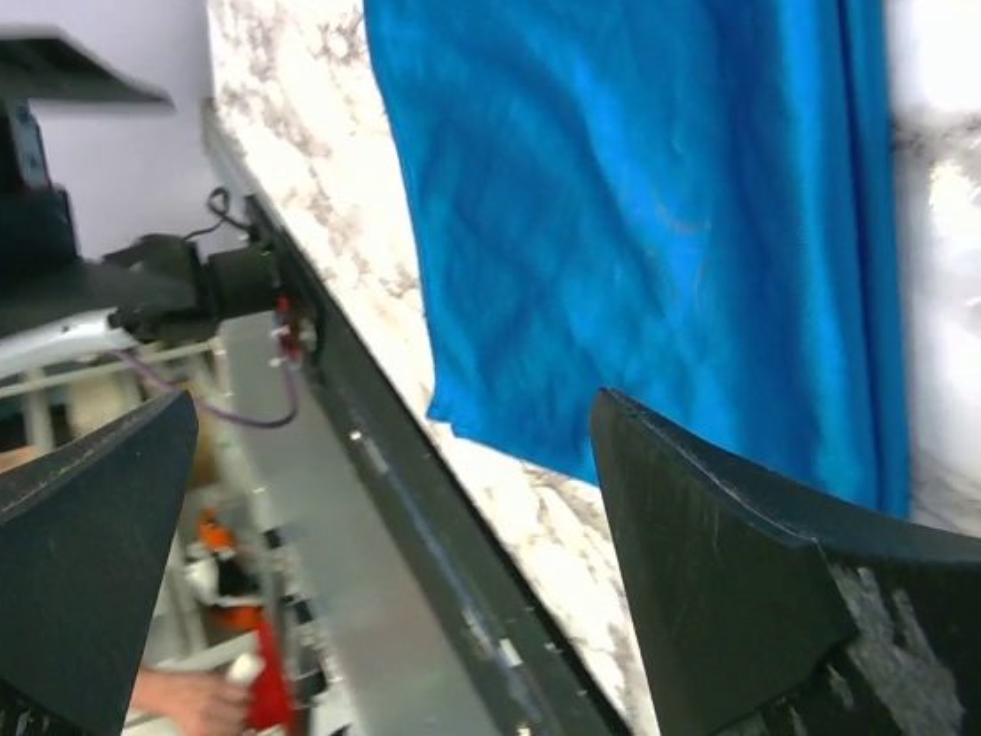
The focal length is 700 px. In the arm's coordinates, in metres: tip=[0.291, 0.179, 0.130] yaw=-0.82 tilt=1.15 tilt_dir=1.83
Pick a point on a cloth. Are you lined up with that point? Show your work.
Cloth: pixel (632, 78)
Where the gripper would land if lowered straight down: (753, 305)
Error right in the picture ≈ -0.059 m
Error up in the picture ≈ 0.056 m
Picture right, in the arm's axes = (cos(yaw), sin(yaw)) = (cos(-0.82), sin(-0.82)) = (0.682, -0.731)
Picture up, in the arm's axes = (-sin(yaw), cos(yaw)) = (0.731, 0.682)
Move = error right × picture right + error up × picture up = -0.059 × (0.682, -0.731) + 0.056 × (0.731, 0.682) = (0.001, 0.081) m
New position = tip + move = (0.291, 0.179) + (0.001, 0.081) = (0.292, 0.260) m
Length of the move = √(0.001² + 0.081²) = 0.081 m
Lined up (within 0.02 m)? 0.081 ≥ 0.02, so no
